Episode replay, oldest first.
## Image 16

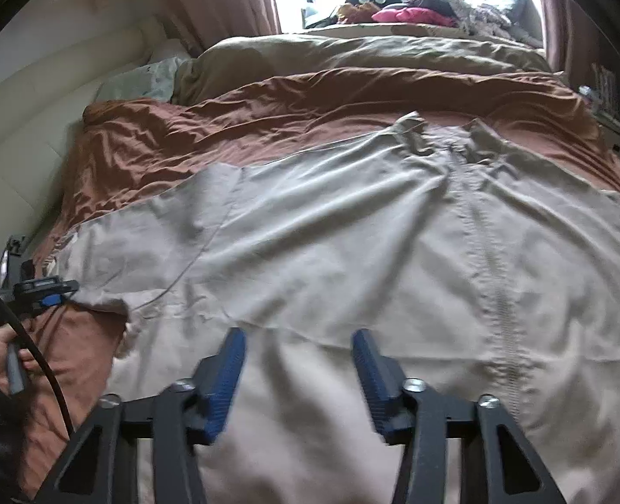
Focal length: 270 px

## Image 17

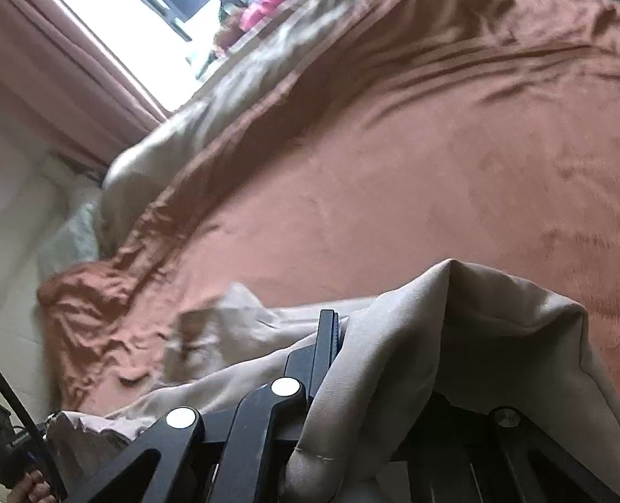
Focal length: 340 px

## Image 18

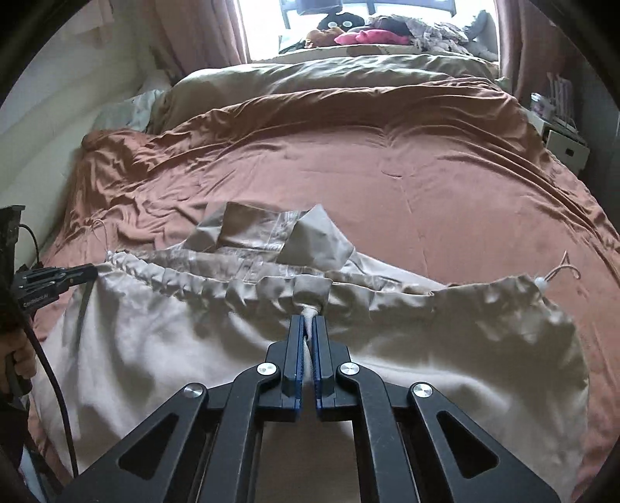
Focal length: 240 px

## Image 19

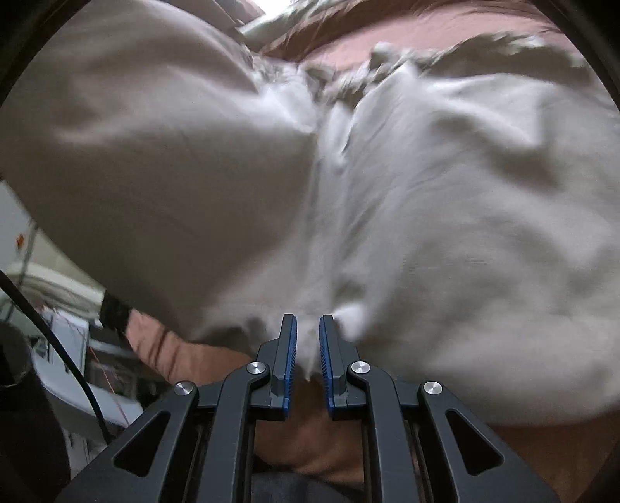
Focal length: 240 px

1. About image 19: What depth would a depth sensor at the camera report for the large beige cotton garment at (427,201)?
The large beige cotton garment at (427,201) sits about 9.5 cm away.
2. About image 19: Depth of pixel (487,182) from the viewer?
Depth: 8.0 cm.
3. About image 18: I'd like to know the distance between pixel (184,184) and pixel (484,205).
Just about 57.4 cm.
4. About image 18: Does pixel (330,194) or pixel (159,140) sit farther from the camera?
Pixel (159,140) sits farther back.
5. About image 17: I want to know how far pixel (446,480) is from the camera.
I'd estimate 5.4 cm.
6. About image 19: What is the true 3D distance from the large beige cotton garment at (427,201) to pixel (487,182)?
About 3.1 cm, straight-line.
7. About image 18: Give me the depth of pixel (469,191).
Close to 29.5 cm.
